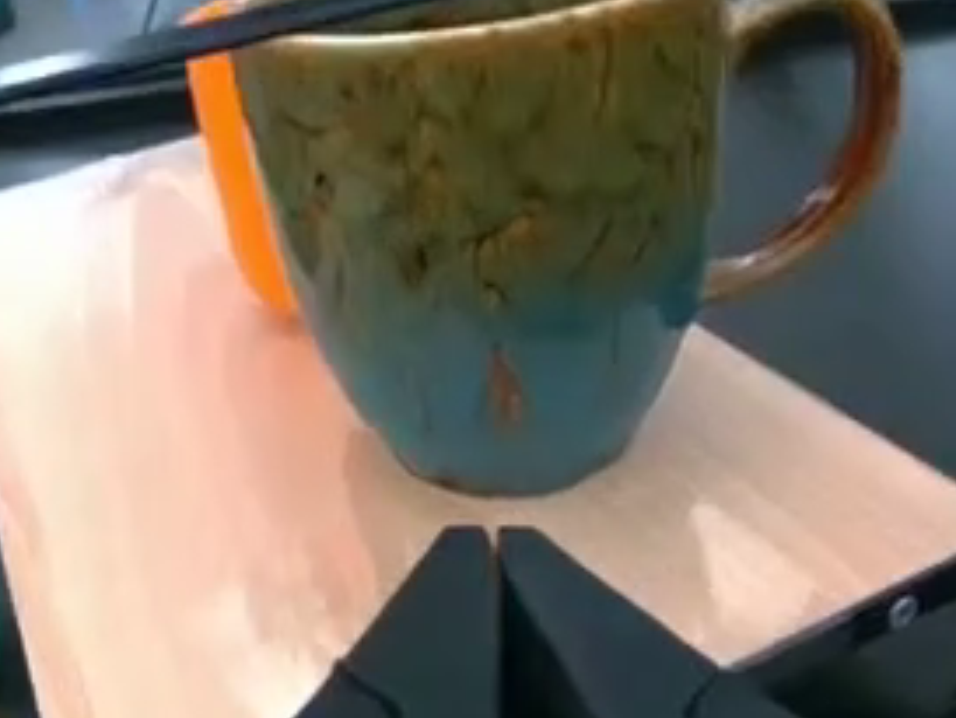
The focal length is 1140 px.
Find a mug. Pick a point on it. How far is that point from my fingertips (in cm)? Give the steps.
Where the fingertips would meet: at (495, 589), depth ≈ 11.0 cm
Mug: at (485, 166), depth ≈ 20.8 cm
Ahead = object depth − fingertip depth = 20.8 − 11.0 = 9.8 cm
Right of the fingertips ≈ 0.7 cm
Down from the fingertips ≈ -6.0 cm
Total distance = √(ahead² + right² + down²) = √(9.8² + 0.7² + (-6.0)²) = 11.5 cm
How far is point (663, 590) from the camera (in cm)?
23.7
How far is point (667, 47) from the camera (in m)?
0.209
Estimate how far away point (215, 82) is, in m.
0.328
